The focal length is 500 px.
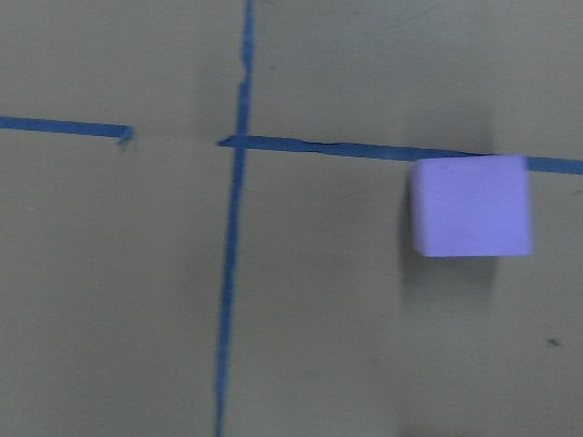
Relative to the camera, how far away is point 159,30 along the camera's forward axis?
0.38 meters

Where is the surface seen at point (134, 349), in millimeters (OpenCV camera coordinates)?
(-125, 104, 390)

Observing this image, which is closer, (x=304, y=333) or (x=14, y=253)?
(x=304, y=333)

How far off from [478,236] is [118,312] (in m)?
0.27

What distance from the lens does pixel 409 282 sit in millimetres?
363

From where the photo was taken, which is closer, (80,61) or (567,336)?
(567,336)

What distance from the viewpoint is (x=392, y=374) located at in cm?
36.6

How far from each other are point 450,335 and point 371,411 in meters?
0.08

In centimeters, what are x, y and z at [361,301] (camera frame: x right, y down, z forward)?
(5.2, 6.1, 36.8)

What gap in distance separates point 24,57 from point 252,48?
0.19 meters

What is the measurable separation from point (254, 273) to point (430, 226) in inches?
5.50

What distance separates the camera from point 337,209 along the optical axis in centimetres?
36.9

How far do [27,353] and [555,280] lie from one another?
1.346 feet

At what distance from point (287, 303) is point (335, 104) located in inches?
6.04

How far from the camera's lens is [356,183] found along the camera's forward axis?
0.37 meters

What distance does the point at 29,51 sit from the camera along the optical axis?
1.299 ft

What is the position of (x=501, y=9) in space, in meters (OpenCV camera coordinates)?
(0.147, -0.148, 0.352)

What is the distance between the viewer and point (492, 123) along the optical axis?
13.94 inches

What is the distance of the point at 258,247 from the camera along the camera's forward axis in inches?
14.83

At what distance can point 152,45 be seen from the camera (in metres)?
0.38
